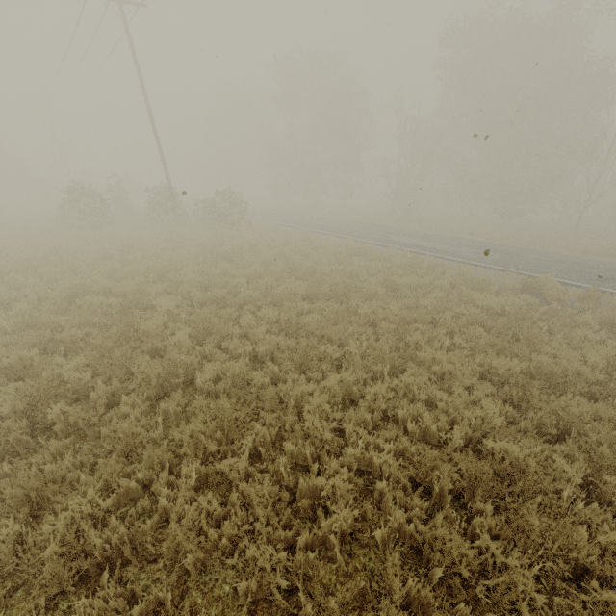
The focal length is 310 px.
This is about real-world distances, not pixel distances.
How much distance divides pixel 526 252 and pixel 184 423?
749 inches

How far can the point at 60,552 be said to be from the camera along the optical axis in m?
2.86

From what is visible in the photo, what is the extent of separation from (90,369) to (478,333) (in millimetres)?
8352

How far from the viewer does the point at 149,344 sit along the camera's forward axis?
6.79 m

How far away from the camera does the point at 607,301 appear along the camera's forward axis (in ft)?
35.1

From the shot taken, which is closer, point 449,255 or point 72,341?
point 72,341

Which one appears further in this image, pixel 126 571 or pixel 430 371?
pixel 430 371

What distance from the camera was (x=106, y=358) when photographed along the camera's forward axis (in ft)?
18.4

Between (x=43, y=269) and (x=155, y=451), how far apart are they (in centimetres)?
1004

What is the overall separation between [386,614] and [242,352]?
4775 mm

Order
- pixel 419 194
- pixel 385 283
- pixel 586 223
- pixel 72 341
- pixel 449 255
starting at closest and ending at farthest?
pixel 72 341
pixel 385 283
pixel 449 255
pixel 419 194
pixel 586 223

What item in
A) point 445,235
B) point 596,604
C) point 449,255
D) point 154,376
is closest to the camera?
point 596,604

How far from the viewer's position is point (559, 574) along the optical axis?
115 inches

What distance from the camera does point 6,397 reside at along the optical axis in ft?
15.8

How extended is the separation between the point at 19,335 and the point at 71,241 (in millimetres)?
11219

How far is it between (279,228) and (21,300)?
50.2 ft

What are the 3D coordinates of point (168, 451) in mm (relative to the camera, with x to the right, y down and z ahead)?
(-2029, 2099, 4492)

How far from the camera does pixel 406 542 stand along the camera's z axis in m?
3.49

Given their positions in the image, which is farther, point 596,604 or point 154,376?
point 154,376

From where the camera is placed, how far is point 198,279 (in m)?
10.5

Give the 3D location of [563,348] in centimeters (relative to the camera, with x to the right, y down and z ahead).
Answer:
(601, 96, 724)

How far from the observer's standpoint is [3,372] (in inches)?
224

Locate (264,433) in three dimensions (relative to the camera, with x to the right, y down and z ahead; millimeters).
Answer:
(-648, 1857, 4555)
